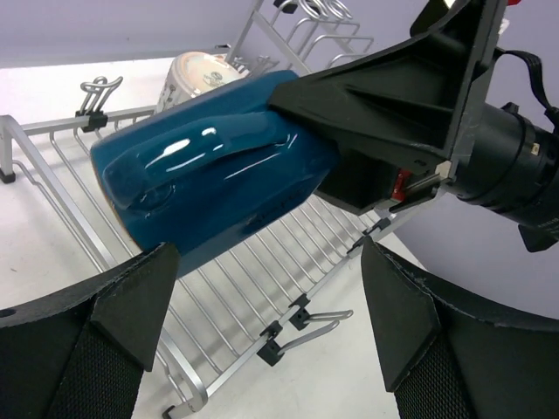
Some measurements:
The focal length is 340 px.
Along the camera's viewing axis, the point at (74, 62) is 486 mm out.
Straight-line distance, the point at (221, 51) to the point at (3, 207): 528 mm.
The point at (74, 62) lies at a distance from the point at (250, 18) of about 279 mm.
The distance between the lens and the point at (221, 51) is 716 mm.
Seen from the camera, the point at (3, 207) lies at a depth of 334 mm.
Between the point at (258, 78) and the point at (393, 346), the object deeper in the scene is the point at (258, 78).
